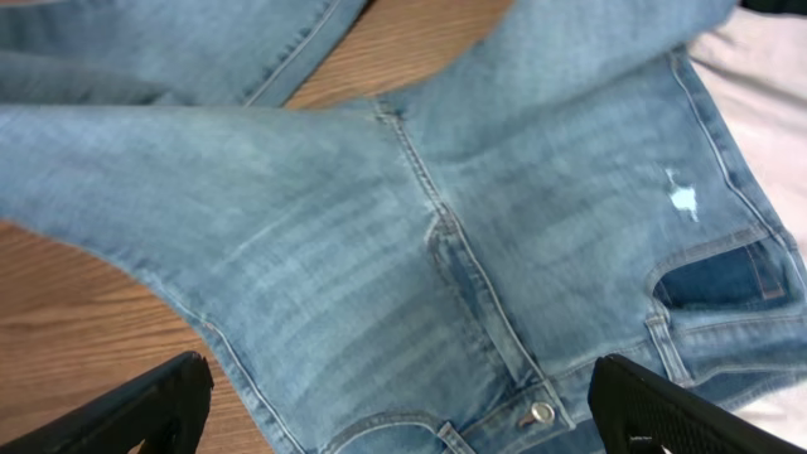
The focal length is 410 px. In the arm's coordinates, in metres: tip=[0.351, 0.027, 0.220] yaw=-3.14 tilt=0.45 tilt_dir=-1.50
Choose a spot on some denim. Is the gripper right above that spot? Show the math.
Denim: at (424, 241)
Where the gripper would land: (409, 276)
Gap right in the image ≈ 0.011 m
Gap up in the image ≈ 0.027 m
Image right, in the arm's axes = (cos(yaw), sin(yaw)) = (cos(-3.14), sin(-3.14)) = (-1.000, -0.002)
Image up, in the arm's axes = (-sin(yaw), cos(yaw)) = (0.002, -1.000)
Move = gap right × image right + gap up × image up = 0.011 × (-1.000, -0.002) + 0.027 × (0.002, -1.000) = (-0.011, -0.027) m
Goal = tip + move = (0.351, 0.027) + (-0.011, -0.027) = (0.340, 0.000) m
Length of the move = √((-0.011)² + (-0.027)²) = 0.029 m
Lined up (within 0.02 m)? 0.029 ≥ 0.02, so no
